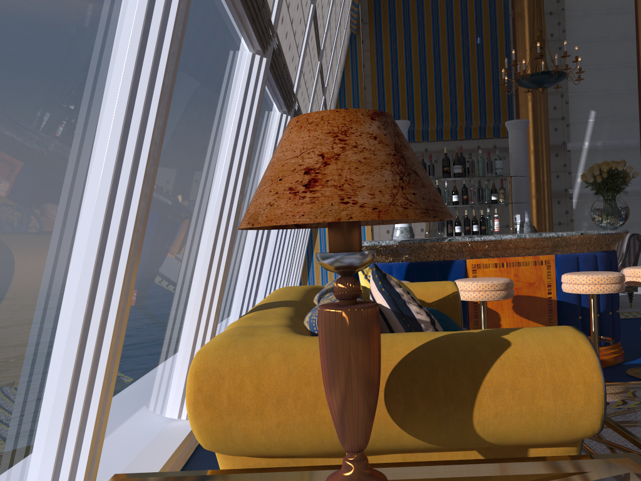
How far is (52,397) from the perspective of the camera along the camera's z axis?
91.4 inches

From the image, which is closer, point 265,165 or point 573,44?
point 265,165

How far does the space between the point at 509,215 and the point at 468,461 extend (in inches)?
176

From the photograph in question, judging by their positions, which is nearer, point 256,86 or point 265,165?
point 256,86

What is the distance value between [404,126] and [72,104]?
17462mm

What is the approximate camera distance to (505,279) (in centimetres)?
360

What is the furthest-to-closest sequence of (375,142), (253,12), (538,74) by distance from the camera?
1. (538,74)
2. (253,12)
3. (375,142)

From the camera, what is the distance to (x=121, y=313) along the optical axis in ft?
5.66

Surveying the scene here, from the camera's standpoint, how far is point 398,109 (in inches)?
415

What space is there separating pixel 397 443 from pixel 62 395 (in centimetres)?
103

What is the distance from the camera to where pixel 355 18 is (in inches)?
386

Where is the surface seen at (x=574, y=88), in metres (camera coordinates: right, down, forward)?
(4.56, -2.98, 10.48)

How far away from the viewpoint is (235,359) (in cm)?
134

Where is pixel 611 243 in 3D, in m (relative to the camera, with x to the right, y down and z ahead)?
(2.21, -0.02, 4.39)

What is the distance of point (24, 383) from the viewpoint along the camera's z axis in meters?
18.2

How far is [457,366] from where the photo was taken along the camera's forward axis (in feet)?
4.27

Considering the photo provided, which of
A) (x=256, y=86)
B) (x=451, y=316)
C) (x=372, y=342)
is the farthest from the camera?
(x=256, y=86)

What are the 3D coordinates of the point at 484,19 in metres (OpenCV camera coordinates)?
(2.88, -4.29, 10.49)

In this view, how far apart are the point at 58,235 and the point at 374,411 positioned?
19.5 meters

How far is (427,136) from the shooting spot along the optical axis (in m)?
10.6

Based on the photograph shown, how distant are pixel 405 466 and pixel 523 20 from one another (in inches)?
359

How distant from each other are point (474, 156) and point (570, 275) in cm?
210

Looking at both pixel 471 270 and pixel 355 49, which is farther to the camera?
pixel 355 49
